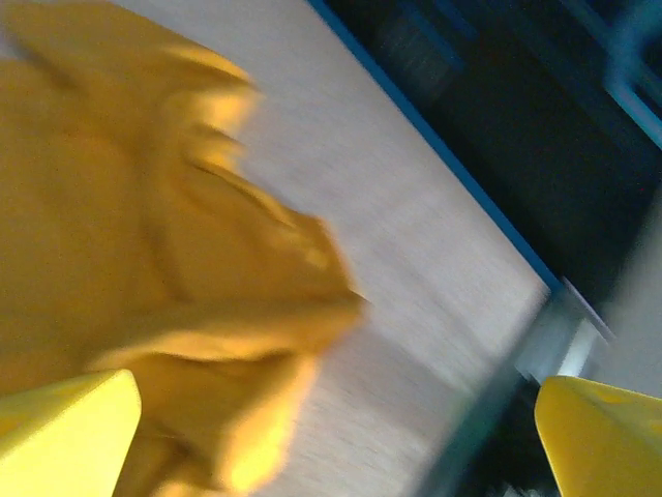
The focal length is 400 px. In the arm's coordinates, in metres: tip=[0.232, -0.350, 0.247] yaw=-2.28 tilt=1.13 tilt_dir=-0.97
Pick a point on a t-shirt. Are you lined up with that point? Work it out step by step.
T-shirt: at (134, 238)
Spot straight below the gripper: (172, 469)
Offset right in the image ≈ -0.064 m
Offset up in the image ≈ 0.162 m
Image right, in the arm's axes = (cos(yaw), sin(yaw)) = (cos(-2.28), sin(-2.28)) = (-0.651, -0.759)
Image up, in the arm's axes = (-sin(yaw), cos(yaw)) = (0.759, -0.651)
Move = offset right × image right + offset up × image up = -0.064 × (-0.651, -0.759) + 0.162 × (0.759, -0.651) = (0.165, -0.057) m
New position = tip + move = (0.232, -0.350) + (0.165, -0.057) = (0.397, -0.407) m
Length of the move = √(0.165² + (-0.057)²) = 0.175 m
Lined up (within 0.02 m)? 0.175 ≥ 0.02, so no
